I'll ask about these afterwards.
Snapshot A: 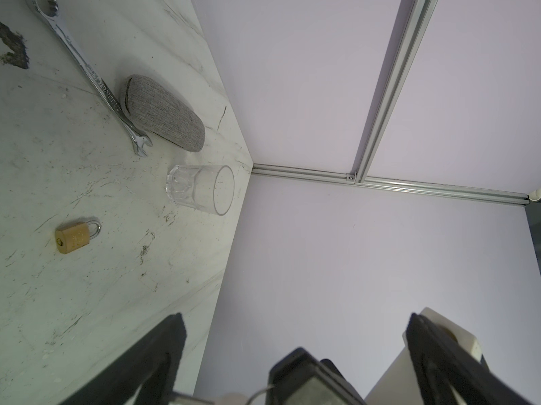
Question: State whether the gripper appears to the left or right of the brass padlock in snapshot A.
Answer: Right

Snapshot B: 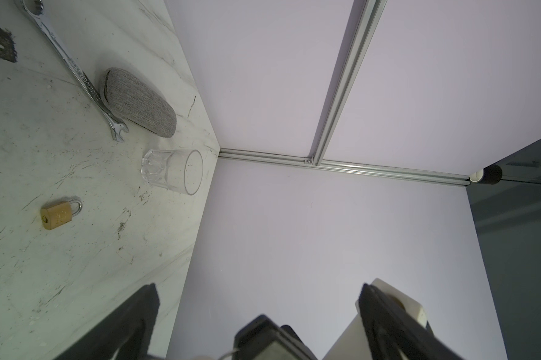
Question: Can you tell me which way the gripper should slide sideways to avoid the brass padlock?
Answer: Right

